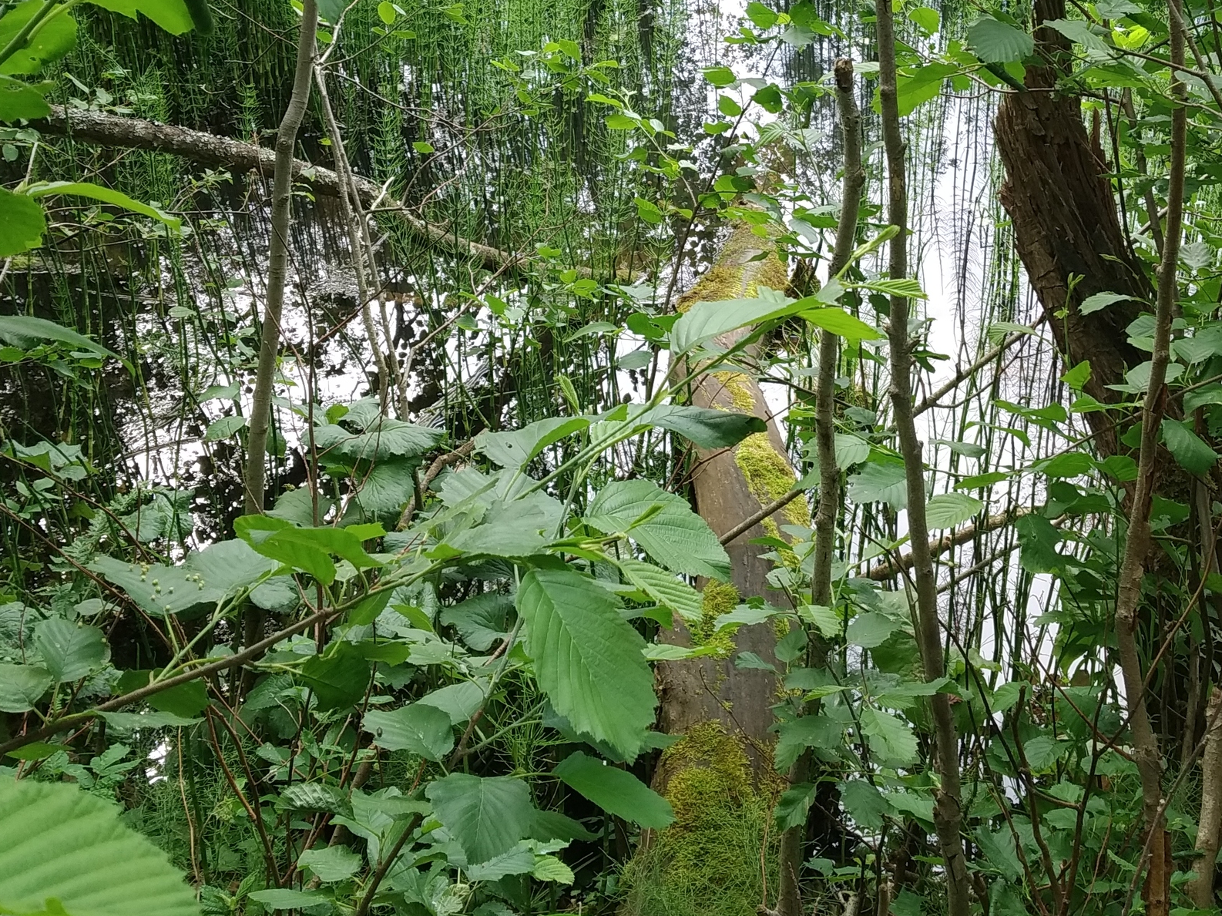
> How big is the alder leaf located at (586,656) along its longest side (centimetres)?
around 8.8 centimeters
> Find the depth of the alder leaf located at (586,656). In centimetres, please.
around 58.6 centimeters
